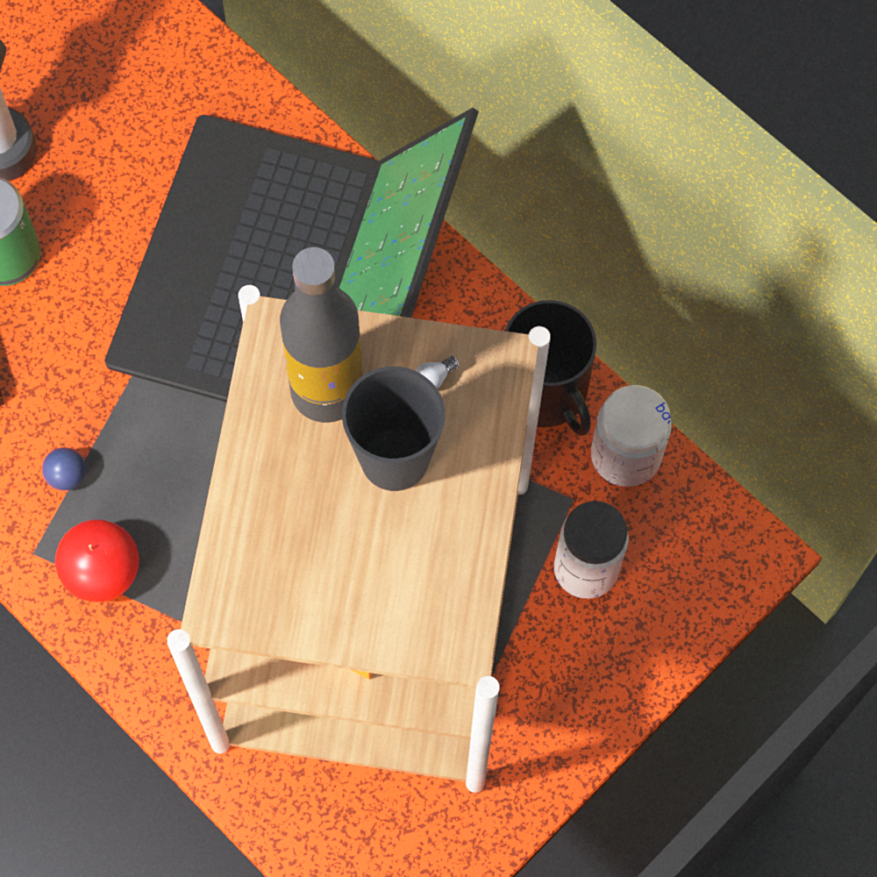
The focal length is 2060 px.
Now find how far the bulb located at <438, 370> is from the spot at <225, 160>.
A. 1.84 m
B. 0.59 m
C. 1.04 m
D. 3.23 m
=> B. 0.59 m
Say the depth of the ball located at <63, 468>.
A. 7.22 m
B. 3.82 m
C. 1.07 m
D. 2.02 m
=> D. 2.02 m
Need the closer of the jar located at <631, 436> and the bulb located at <438, 370> to the camera.
A. the bulb
B. the jar
=> A. the bulb
